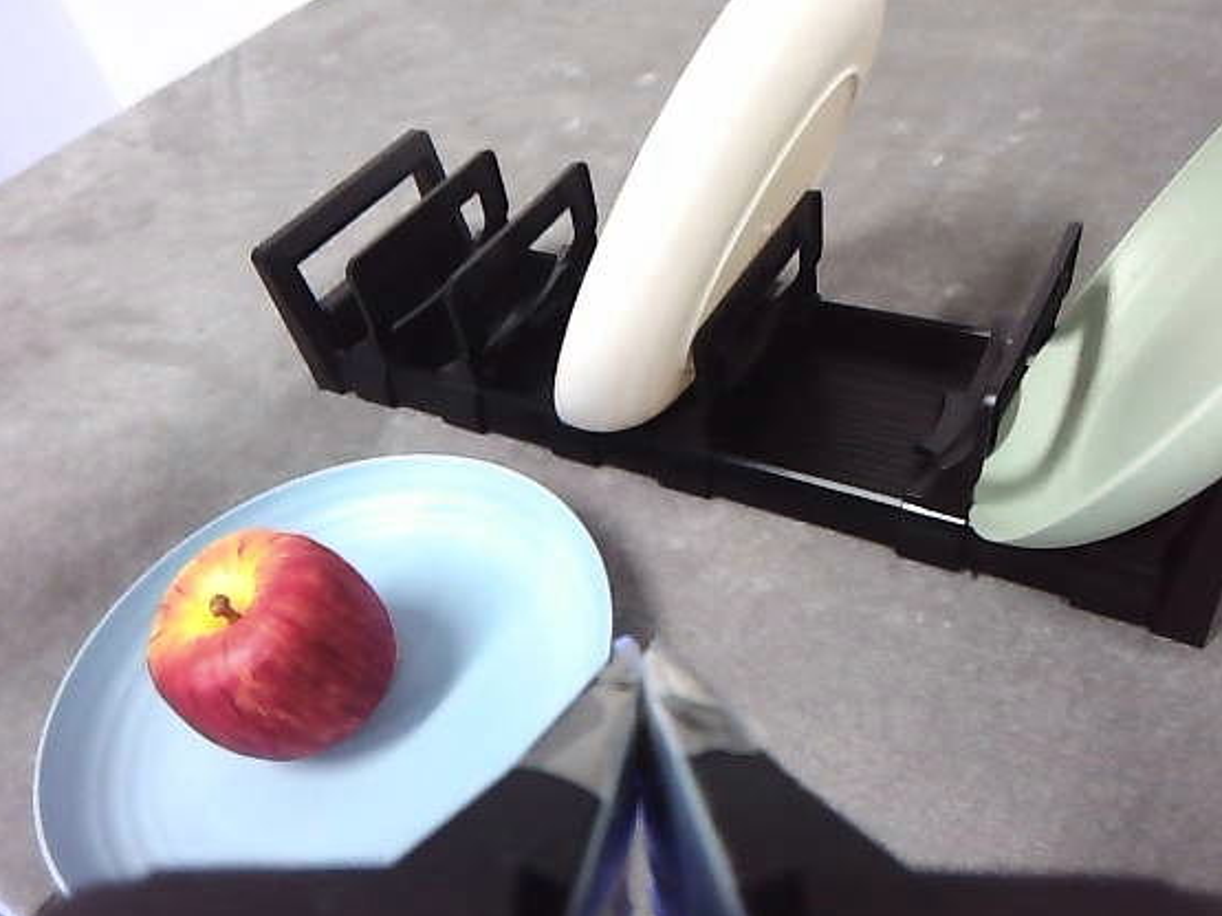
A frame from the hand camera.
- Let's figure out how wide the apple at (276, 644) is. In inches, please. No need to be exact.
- 3 inches
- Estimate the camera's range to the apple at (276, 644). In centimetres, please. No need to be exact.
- 30 centimetres
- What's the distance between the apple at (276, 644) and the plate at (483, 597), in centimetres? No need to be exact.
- 9 centimetres
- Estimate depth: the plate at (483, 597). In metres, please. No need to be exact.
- 0.38 metres
